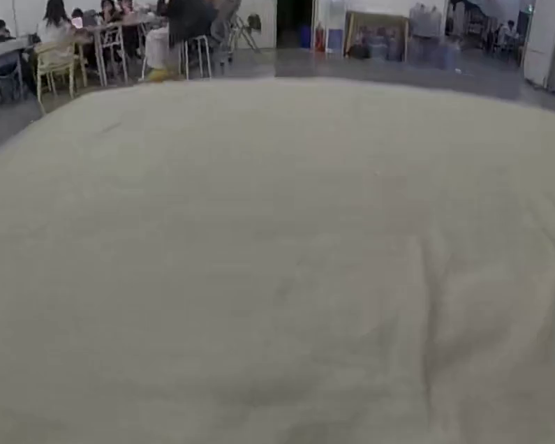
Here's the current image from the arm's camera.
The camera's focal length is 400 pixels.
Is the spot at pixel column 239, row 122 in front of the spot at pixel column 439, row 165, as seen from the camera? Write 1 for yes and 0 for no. 0
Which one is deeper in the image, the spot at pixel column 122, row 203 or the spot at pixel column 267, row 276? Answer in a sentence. Comparing the spot at pixel column 122, row 203 and the spot at pixel column 267, row 276, the more distant object is the spot at pixel column 122, row 203.
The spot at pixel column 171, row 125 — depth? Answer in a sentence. The spot at pixel column 171, row 125 is at a depth of 77.2 cm.
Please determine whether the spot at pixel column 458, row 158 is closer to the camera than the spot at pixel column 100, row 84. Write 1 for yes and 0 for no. 1
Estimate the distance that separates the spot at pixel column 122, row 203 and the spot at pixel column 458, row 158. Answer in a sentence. The 3D distance between the spot at pixel column 122, row 203 and the spot at pixel column 458, row 158 comes to 49.7 cm.
